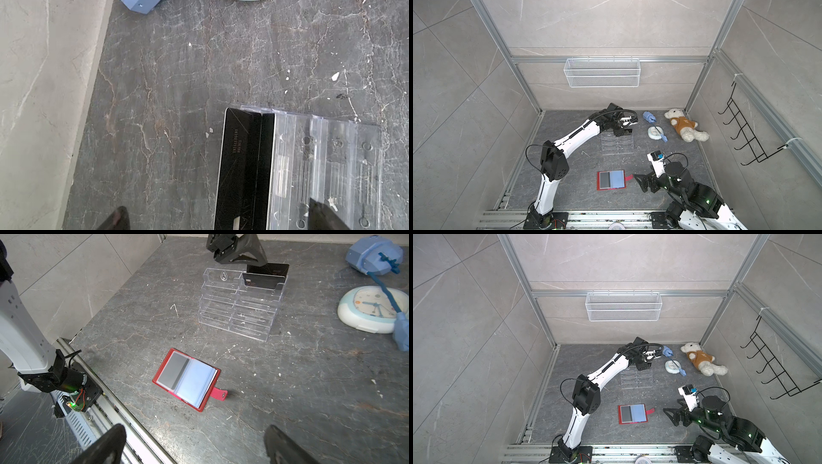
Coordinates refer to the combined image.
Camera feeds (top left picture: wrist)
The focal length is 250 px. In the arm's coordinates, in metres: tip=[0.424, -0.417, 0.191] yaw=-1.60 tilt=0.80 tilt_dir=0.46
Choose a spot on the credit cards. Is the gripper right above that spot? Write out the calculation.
Credit cards: at (244, 174)
Going straight down, the gripper lands at: (273, 186)
Gap right in the image ~ -0.018 m
Gap up in the image ~ 0.006 m
Image right, in the arm's axes = (cos(yaw), sin(yaw)) = (cos(-1.60), sin(-1.60)) = (-0.029, -1.000)
Image up, in the arm's axes = (-sin(yaw), cos(yaw)) = (1.000, -0.029)
Move = gap right * image right + gap up * image up = -0.018 * (-0.029, -1.000) + 0.006 * (1.000, -0.029) = (0.007, 0.018) m
Target = tip + move = (0.424, -0.417) + (0.007, 0.018) = (0.431, -0.399) m
Distance to move = sqrt(0.007**2 + 0.018**2) = 0.019 m
Lined up (within 0.02 m)? 0.019 < 0.02, so yes
